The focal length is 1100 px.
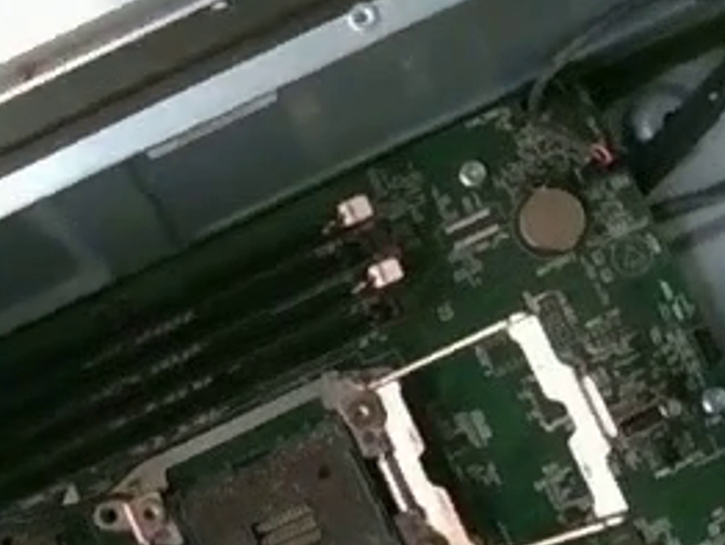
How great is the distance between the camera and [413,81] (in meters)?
0.287

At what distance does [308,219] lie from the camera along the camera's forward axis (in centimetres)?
34.0

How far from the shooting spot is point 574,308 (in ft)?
1.127

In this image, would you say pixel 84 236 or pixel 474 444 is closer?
pixel 84 236

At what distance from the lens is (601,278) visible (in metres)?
0.345

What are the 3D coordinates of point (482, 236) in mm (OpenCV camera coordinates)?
(36, -11, 344)

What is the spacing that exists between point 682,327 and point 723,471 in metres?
0.045

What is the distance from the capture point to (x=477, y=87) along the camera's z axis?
12.81 inches

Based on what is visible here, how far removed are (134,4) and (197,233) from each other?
0.310ft

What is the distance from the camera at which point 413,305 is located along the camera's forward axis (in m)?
0.340

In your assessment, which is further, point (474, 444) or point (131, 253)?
point (474, 444)

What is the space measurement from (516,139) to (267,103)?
127 millimetres

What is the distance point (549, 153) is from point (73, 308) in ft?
0.508

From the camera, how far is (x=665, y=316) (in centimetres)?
34.5

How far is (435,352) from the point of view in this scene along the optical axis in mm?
337

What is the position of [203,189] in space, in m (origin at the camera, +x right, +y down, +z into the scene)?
(-0.042, -0.021, 0.285)

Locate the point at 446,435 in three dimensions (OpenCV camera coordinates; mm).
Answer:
(25, 50, 336)

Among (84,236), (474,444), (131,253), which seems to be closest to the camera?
(84,236)

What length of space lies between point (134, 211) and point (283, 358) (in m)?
0.082

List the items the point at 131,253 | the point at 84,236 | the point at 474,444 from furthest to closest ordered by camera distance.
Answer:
the point at 474,444 > the point at 131,253 > the point at 84,236

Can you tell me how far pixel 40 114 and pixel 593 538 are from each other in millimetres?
220

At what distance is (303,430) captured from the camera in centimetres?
33.0
